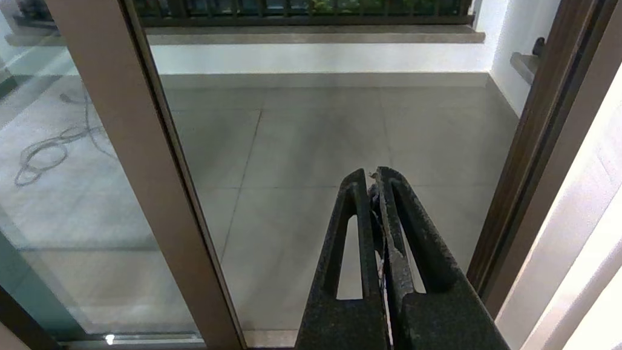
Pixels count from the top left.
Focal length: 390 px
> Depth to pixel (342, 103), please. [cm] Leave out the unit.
181.4
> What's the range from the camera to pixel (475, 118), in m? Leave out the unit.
1.679
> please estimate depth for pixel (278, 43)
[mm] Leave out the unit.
1927
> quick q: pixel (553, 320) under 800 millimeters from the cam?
yes
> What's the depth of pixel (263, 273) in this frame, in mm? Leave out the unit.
1197
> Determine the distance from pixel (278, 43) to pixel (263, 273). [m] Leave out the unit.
1.187
